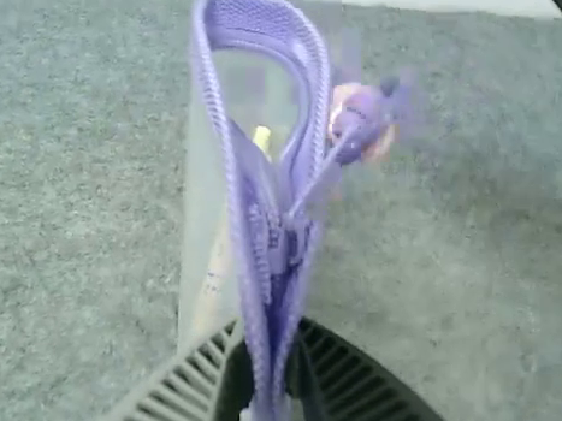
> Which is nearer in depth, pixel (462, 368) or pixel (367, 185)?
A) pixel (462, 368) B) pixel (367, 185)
A
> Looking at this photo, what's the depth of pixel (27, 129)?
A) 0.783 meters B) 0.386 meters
B
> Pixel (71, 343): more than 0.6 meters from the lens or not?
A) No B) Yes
A
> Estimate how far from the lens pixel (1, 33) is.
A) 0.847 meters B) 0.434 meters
B
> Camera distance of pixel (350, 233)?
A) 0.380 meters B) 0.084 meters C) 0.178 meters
A
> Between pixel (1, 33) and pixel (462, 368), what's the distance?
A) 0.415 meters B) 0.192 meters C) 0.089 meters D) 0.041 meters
A
